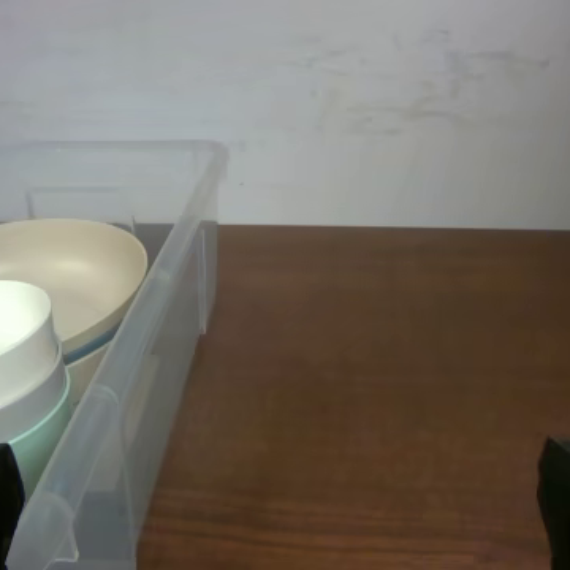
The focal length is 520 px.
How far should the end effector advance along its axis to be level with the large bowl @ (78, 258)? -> Approx. 325 millimetres.
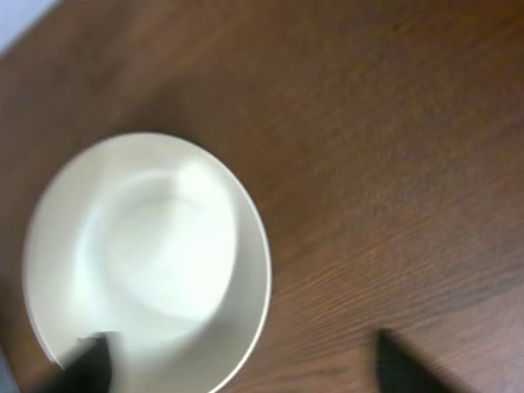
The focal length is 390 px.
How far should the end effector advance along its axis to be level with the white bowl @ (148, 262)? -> Approx. 209 millimetres.
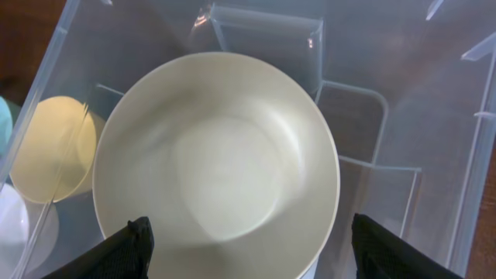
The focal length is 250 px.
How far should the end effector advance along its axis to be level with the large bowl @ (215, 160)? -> Approx. 145 millimetres.
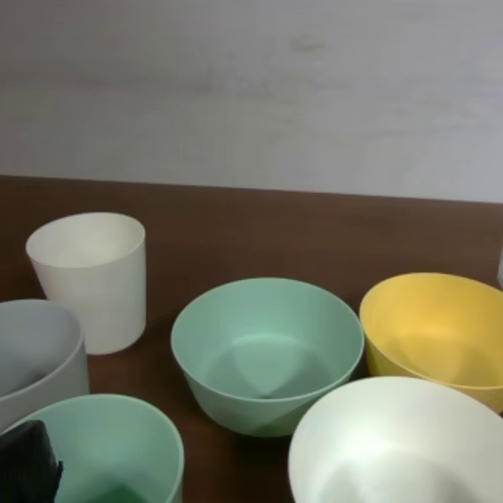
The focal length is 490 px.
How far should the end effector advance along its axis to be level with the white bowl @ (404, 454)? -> Approx. 133 millimetres.
